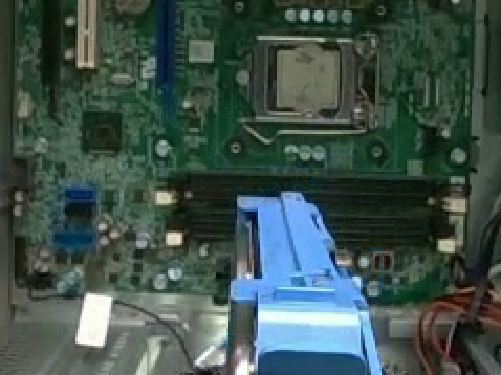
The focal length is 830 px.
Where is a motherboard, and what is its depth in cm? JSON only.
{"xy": [231, 32], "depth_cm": 44.0}
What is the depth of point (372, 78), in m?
0.437
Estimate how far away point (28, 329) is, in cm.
43.7
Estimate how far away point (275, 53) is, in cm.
43.4
